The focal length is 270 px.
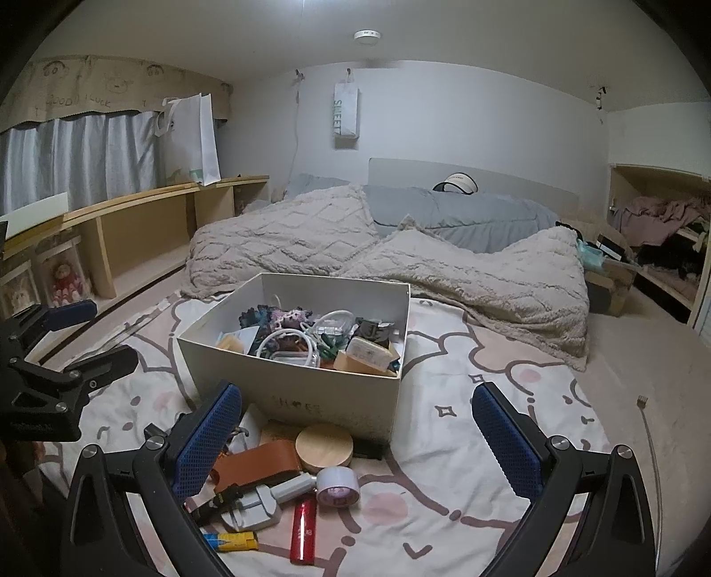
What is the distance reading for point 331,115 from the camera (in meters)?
1.153

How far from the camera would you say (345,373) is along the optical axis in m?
0.276

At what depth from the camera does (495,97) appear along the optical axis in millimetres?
944

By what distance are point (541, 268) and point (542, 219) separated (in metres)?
0.483

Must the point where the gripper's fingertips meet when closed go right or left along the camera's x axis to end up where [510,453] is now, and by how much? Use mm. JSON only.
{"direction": "right", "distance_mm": 51}

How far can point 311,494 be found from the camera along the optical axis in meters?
0.239

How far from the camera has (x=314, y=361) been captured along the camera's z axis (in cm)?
36.2

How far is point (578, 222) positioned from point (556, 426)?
3.674 ft

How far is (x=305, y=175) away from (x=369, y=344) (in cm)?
102.2

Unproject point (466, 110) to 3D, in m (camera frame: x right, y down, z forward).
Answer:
(0.533, -0.957, 1.018)

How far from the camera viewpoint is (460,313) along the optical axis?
587 millimetres

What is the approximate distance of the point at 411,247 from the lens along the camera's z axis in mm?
817

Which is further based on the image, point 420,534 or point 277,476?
point 277,476

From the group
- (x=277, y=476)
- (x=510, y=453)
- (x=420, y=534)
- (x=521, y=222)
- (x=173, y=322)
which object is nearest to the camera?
(x=510, y=453)

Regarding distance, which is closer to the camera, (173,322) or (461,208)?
(173,322)

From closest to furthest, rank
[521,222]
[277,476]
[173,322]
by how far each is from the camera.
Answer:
[277,476]
[173,322]
[521,222]

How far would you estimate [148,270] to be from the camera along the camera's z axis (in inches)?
30.79

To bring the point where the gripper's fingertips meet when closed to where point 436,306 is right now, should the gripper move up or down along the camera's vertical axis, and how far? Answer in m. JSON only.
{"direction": "up", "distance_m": 0.035}

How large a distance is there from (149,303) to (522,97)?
1.801 meters

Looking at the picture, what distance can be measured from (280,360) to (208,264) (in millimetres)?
478

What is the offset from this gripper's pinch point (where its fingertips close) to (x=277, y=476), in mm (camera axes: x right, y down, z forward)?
(-85, 143, 109)

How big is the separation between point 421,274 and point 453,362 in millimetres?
269

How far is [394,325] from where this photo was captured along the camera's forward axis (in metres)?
0.529

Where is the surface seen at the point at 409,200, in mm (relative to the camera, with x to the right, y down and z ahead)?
(201, -407, 1000)

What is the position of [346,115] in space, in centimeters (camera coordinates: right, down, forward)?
(-5.2, -88.8, 105.9)

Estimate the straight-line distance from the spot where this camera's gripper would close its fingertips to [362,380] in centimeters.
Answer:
15.2

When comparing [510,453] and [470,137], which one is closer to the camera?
[510,453]
